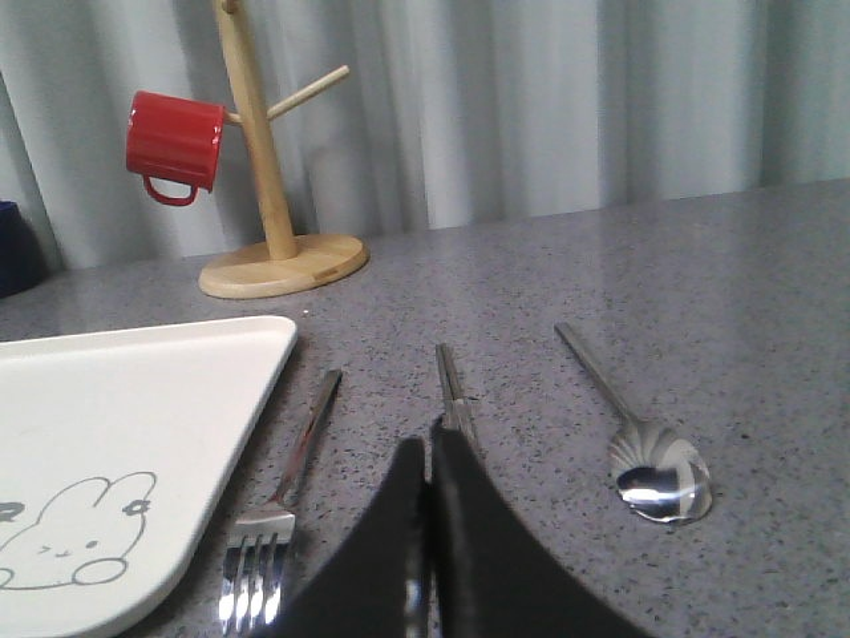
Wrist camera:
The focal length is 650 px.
To keep the part of the tray at 128,424 in the shot while discarding one half, right or left, which half goes?
A: right B: left
Answer: A
On a centred gripper, which side is a bumper pad against the handle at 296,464 least needed, left or right?
A: right B: left
Answer: A
To move the handle closer to the middle of the picture, which way would it have to go, left or right?
A: right B: left
Answer: A
